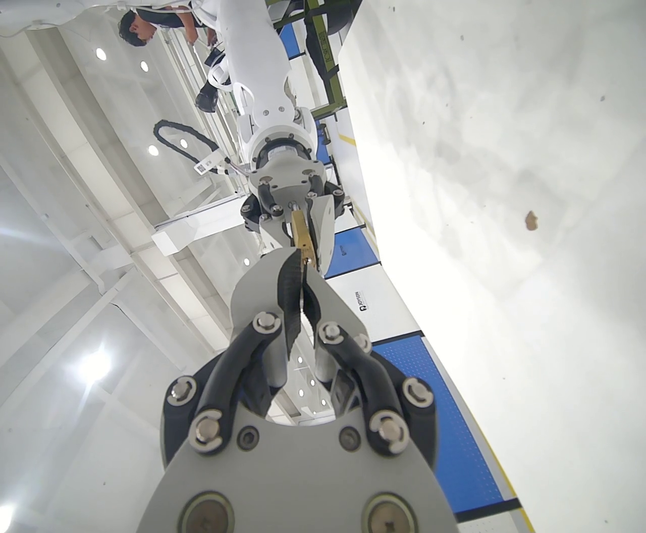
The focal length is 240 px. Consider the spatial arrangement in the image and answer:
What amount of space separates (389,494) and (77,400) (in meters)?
3.618

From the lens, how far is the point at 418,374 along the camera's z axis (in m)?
2.199

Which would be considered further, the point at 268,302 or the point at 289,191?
the point at 289,191

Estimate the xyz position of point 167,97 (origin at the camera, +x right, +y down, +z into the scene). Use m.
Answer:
(-2.612, -3.271, 4.372)

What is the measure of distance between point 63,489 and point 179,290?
8.760ft

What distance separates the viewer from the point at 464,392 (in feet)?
1.255

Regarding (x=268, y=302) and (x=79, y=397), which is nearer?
(x=268, y=302)

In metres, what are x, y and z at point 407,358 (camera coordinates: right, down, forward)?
(1.010, 0.881, 2.373)

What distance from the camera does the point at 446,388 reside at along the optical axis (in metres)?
2.035

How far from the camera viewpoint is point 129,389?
9.548 feet

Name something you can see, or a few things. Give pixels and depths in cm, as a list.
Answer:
- lock (302, 234): 15.6 cm

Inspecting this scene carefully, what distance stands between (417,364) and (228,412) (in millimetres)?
2634

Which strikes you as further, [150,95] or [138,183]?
[150,95]

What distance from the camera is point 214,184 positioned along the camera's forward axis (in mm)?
5491

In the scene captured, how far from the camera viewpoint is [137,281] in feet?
11.215

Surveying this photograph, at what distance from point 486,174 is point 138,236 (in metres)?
4.250

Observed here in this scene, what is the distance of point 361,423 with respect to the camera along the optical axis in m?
0.064

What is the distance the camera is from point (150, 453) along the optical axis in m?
2.941
